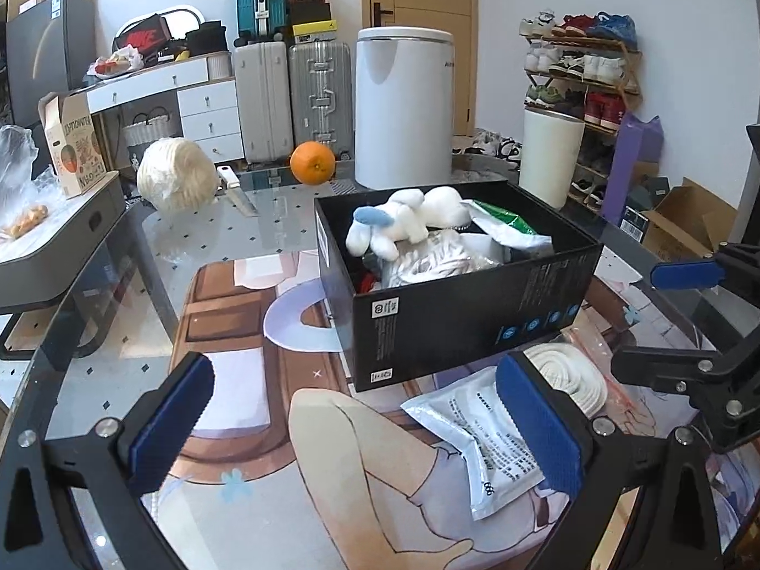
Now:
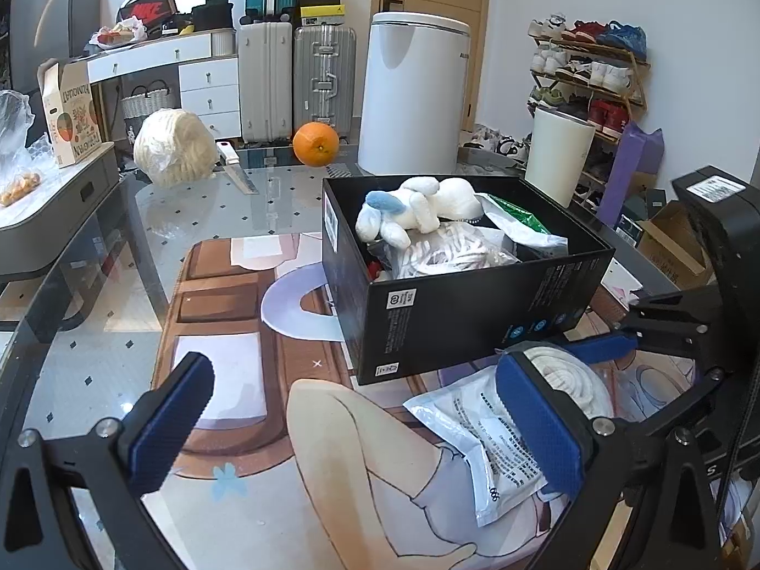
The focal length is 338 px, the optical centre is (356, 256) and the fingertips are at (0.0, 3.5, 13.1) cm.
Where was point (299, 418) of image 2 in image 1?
[299, 425]
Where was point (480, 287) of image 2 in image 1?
[464, 291]
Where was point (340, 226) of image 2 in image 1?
[329, 242]
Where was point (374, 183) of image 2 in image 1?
[363, 198]
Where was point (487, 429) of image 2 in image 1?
[484, 427]
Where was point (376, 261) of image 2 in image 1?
[370, 273]
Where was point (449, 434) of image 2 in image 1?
[444, 432]
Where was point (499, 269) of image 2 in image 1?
[482, 273]
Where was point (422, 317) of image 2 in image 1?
[409, 324]
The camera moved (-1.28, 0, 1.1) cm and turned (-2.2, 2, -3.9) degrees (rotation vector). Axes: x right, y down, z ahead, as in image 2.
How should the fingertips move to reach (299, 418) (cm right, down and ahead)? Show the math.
Match in image 1: (299, 425)
Lens distortion: significant, but it mostly cancels in the depth
With the camera's turn undone = (299, 425) rotated by (2.2, -2, 3.9) degrees = (277, 406)
Parallax in x = 277 - 299 = -22 px
Pixels from centre = 277 - 356 = -79 px
Depth = (focal length * move right - pixels from centre * move ahead) / parallax = (338 * (-1.28) - (-79) * 1.1) / (-22) = (-432.64 - (-86.9)) / (-22) = -345.74 / (-22) = 15.7 cm
Right of the camera: about -2.9 cm
Down from the camera: about 8.3 cm
Offset = (right, down, depth) - fingertips = (-2.9, 8.3, 15.7) - (0.0, 3.5, 13.1) = (-2.9, 4.8, 2.6) cm
Between the fingers? no
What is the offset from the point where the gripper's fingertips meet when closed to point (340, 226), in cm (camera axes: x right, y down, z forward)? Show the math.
Match in image 1: (329, 242)
Lens distortion: small
With the camera's turn undone = (329, 242) rotated by (2.2, -2, 3.9) degrees = (318, 227)
Parallax in x = 318 - 340 = -22 px
Pixels from centre = 318 - 356 = -38 px
Depth = (focal length * move right - pixels from centre * move ahead) / parallax = (338 * (-1.28) - (-38) * 1.1) / (-22) = (-432.64 - (-41.8)) / (-22) = -390.84 / (-22) = 17.8 cm
Right of the camera = (x - centre x) * depth / focal length = (340 - 356) * 17.8 / 338 = -0.8 cm
Down from the camera = (y - centre y) * depth / focal length = (226 - 256) * 17.8 / 338 = -1.6 cm
Offset = (right, down, depth) - fingertips = (-0.8, -1.6, 17.8) - (0.0, 3.5, 13.1) = (-0.8, -5.1, 4.7) cm
Between the fingers? no
